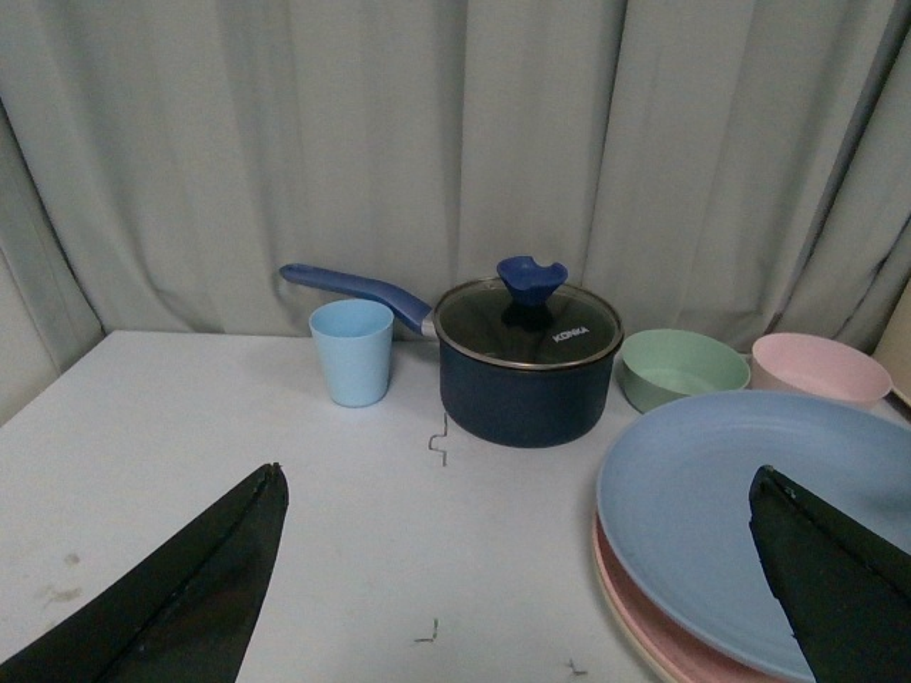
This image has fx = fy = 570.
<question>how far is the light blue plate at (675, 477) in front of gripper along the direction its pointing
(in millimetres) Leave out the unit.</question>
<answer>253</answer>
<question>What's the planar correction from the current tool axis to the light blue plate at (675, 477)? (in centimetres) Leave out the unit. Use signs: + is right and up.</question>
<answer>(+16.2, -23.6)</answer>
